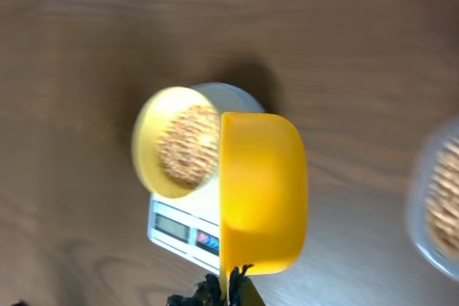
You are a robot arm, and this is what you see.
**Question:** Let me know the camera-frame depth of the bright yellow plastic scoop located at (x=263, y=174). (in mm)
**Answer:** 114

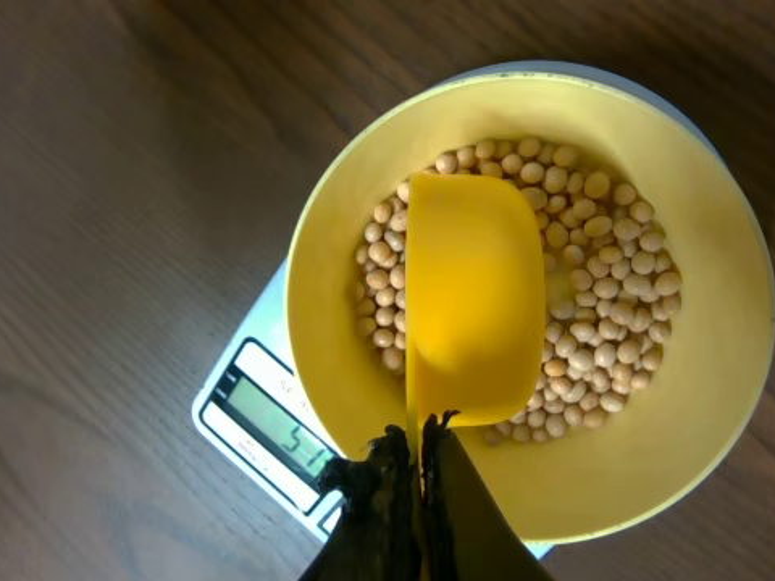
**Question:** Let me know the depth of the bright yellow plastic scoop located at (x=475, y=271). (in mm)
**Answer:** 116

